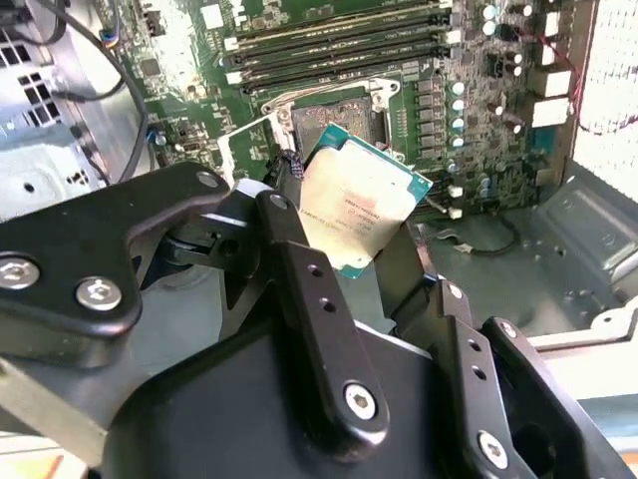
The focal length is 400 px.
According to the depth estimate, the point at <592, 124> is 25 cm from the camera.
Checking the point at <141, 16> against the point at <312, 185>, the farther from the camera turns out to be the point at <141, 16>.
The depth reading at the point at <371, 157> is 14 cm.
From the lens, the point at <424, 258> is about 14 cm away.
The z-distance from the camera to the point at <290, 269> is 9 cm.
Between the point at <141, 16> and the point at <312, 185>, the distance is 21 cm.
